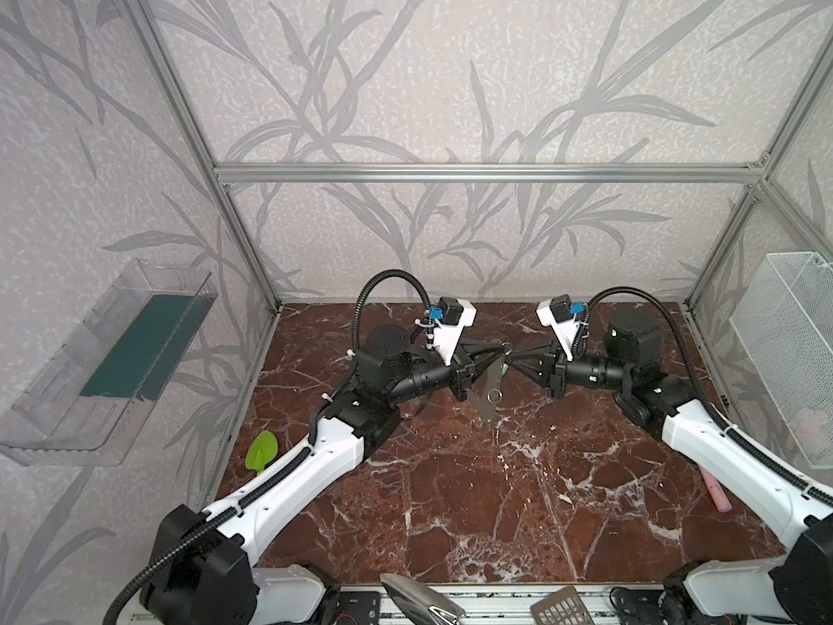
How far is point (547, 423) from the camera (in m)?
1.004
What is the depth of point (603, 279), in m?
1.236
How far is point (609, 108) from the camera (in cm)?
88.5
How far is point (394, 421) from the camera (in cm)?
60.1
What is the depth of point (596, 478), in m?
0.920
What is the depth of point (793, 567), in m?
0.434
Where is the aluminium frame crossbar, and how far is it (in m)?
(220, 173), 0.960 m
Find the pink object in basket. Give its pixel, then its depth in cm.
(811, 437), 74.6 cm
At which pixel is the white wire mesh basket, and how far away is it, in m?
(831, 396), 0.796 m
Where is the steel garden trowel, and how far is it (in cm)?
(435, 612), 74.3 cm
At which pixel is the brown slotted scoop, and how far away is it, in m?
(567, 624), 0.727 m
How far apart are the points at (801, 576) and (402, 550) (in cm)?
61.9
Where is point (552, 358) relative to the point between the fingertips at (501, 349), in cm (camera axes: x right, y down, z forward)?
7.3, 1.3, -3.5
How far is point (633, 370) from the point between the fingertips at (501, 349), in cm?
19.8
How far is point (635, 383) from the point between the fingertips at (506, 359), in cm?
20.1
